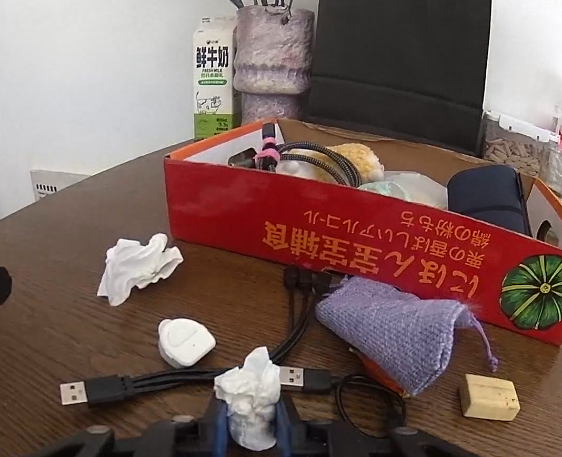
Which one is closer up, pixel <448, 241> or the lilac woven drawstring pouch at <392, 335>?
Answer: the lilac woven drawstring pouch at <392, 335>
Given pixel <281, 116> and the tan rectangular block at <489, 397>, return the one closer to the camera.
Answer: the tan rectangular block at <489, 397>
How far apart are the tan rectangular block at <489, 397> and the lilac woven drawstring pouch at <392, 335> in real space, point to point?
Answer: ~7.5 cm
